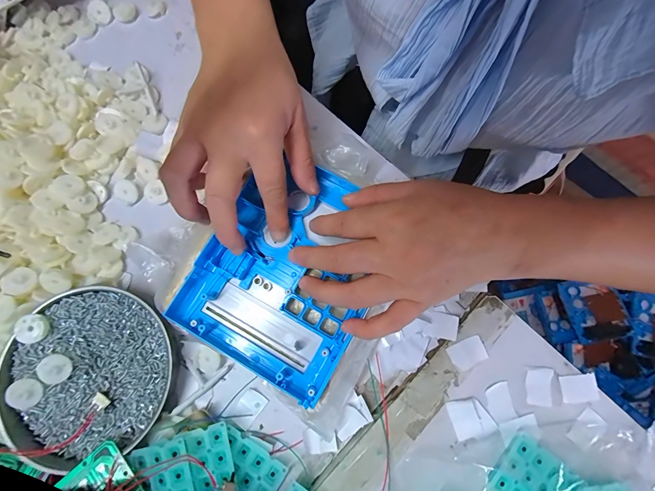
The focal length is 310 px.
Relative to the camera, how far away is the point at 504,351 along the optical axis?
10.03 inches

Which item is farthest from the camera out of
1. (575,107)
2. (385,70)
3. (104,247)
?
(104,247)

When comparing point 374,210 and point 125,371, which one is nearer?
point 374,210

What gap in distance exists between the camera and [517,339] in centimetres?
25.7

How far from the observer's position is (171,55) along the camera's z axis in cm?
32.7

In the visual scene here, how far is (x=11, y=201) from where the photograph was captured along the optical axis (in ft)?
0.851

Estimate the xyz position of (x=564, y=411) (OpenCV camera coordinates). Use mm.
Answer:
(191, 133, 249)

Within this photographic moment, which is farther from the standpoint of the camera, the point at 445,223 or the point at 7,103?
the point at 7,103

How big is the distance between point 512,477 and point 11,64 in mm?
578

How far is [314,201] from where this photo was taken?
261mm

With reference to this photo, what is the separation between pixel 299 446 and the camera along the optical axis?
0.254m

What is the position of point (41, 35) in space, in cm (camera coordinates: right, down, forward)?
(-30.1, -22.2, 32.2)

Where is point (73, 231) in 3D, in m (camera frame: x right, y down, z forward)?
(-0.228, -0.012, 0.276)

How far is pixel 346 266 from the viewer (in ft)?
0.679

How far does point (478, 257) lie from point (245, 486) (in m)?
0.244

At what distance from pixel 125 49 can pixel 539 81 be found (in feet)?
1.280

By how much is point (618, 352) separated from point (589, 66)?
975mm

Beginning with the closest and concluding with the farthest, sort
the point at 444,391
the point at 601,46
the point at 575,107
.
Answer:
1. the point at 601,46
2. the point at 575,107
3. the point at 444,391

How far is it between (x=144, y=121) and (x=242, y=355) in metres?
0.249

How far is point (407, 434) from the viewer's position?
9.66 inches

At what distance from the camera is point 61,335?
25.5 cm

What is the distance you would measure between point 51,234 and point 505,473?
420 millimetres

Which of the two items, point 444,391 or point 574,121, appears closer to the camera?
point 574,121
